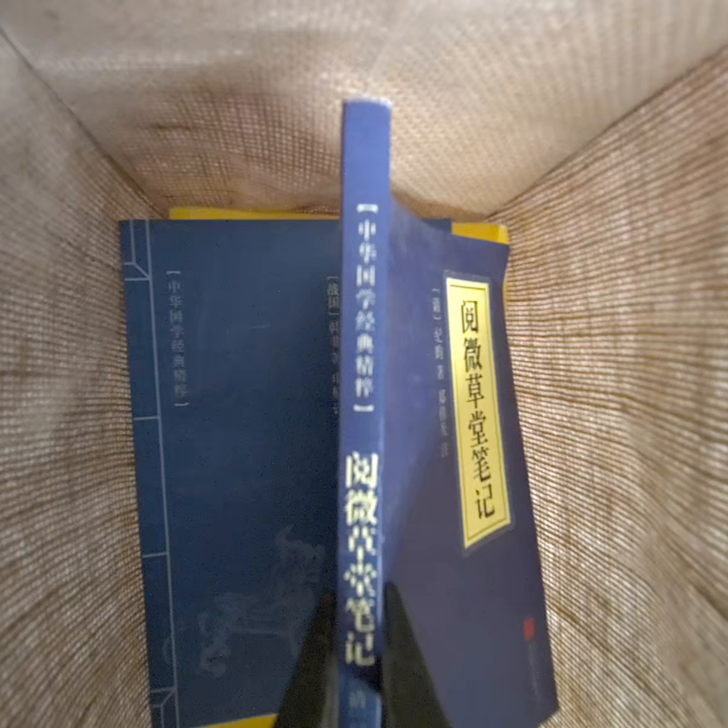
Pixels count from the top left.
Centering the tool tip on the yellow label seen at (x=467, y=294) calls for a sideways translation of 0.04 metres to the right.
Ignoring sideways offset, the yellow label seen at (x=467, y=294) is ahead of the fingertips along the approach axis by 0.07 metres.
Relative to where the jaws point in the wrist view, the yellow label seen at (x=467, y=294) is 0.05 metres up.
